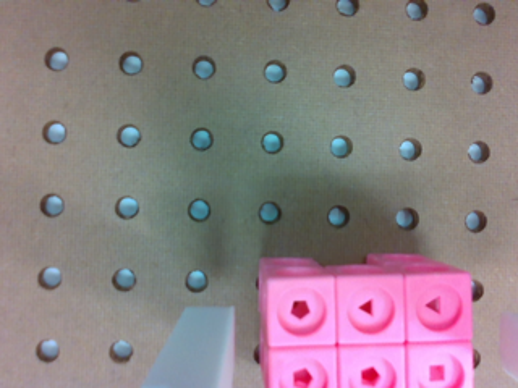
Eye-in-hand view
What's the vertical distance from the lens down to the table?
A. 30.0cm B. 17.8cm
B.

